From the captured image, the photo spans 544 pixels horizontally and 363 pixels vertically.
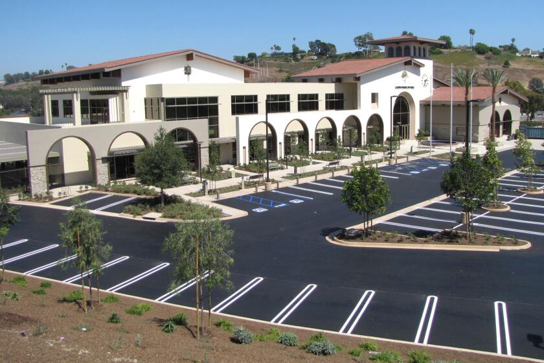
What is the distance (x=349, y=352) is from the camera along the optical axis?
46.1ft

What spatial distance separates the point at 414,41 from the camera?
64.6 metres

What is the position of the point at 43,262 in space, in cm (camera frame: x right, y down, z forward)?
(-942, 334, 2277)

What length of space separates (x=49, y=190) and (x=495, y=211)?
27.8 m

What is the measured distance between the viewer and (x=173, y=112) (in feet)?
147

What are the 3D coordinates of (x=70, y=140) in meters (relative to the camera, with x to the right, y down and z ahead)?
(-14.46, -2.95, 39.66)

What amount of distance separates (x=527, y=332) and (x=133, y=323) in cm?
1105

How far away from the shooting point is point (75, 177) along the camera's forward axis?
40.1 metres

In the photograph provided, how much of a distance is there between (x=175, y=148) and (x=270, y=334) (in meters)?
19.5

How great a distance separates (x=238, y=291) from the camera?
19.3m

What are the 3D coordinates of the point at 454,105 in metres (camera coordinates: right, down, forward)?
(20.29, -8.40, 61.56)

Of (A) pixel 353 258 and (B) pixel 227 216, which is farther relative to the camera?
(B) pixel 227 216

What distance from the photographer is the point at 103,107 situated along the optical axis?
4475 centimetres

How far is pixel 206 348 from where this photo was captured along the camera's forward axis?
13.5 m

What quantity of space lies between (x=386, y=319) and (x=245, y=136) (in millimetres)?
31763

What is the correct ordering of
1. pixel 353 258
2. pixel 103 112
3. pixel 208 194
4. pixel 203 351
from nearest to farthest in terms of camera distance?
1. pixel 203 351
2. pixel 353 258
3. pixel 208 194
4. pixel 103 112

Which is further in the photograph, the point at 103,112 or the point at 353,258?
the point at 103,112

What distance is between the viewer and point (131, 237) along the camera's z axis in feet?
87.5

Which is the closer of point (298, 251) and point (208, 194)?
point (298, 251)

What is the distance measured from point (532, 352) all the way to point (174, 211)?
68.2ft

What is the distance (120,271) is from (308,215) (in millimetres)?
12297

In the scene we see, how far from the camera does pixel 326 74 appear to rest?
59250 millimetres

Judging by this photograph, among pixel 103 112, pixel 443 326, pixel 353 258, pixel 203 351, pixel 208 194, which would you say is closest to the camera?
pixel 203 351
